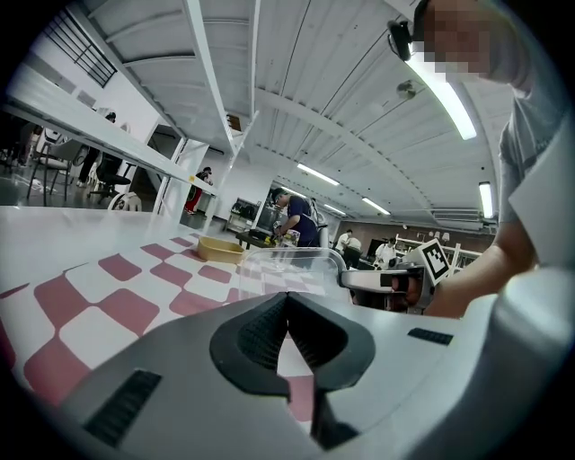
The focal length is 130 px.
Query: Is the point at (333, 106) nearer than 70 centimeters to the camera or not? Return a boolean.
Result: False
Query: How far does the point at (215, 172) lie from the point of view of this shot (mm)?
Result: Roughly 4317 millimeters.
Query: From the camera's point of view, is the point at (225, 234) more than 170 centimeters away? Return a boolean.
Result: True
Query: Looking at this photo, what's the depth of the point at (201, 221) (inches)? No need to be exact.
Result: It's 135 inches away.
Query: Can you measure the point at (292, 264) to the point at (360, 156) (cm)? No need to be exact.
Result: ~325 centimeters
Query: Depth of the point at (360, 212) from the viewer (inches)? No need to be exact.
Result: About 200 inches from the camera.
